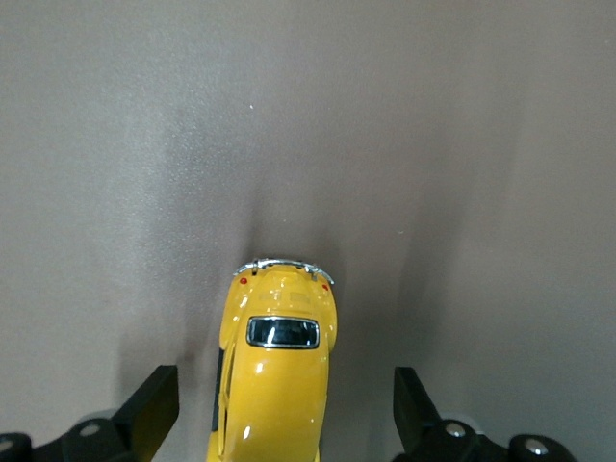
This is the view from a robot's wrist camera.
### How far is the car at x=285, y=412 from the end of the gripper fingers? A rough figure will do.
Roughly 4 centimetres.

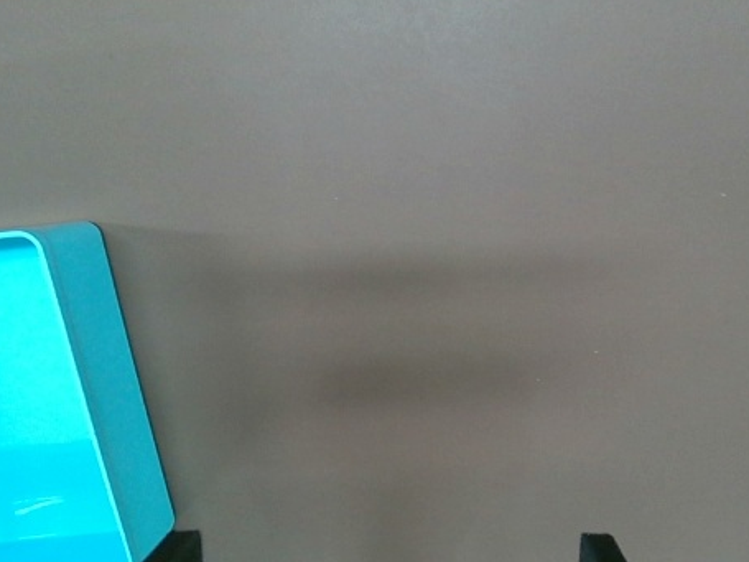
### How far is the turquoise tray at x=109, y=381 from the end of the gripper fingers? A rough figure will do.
Roughly 44 centimetres.

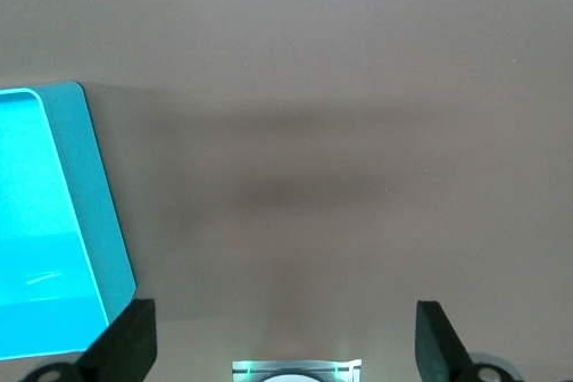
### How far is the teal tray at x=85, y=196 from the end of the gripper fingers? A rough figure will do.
Roughly 43 centimetres.

